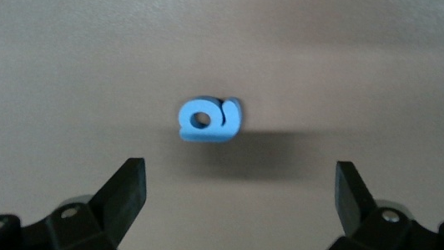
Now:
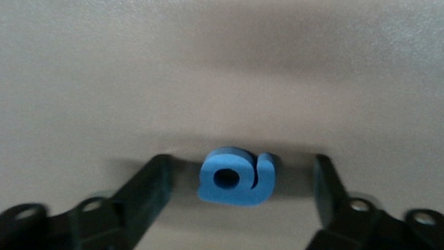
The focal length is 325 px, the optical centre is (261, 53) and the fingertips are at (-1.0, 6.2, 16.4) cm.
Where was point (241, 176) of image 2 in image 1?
[212, 117]
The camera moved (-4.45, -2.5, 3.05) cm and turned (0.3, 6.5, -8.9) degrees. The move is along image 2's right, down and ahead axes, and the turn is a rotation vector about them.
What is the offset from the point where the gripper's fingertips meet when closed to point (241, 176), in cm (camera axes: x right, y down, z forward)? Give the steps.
In image 1: (212, 117)
Lens distortion: small
With the camera's turn undone = (212, 117) rotated by (-0.3, -6.5, 8.9) degrees = (164, 109)
Parallax in x = 164 - 241 = -77 px
Pixels from centre = 164 - 261 = -97 px
Depth = (focal length * move right - pixels from centre * move ahead) / parallax = (325 * (-4.45) - (-97) * 3.05) / (-77) = (-1446.25 - (-295.85)) / (-77) = -1150.4 / (-77) = 14.9 cm
Right of the camera = (x - centre x) * depth / focal length = (241 - 261) * 14.9 / 325 = -0.9 cm
Down from the camera = (y - centre y) * depth / focal length = (176 - 53) * 14.9 / 325 = 5.6 cm
From the fingertips = (right, down, depth) - fingertips = (-0.9, 5.6, 14.9) - (-1.0, 6.2, 16.4) = (0.1, -0.6, -1.5) cm
Would closing now pinch that exact spot? yes
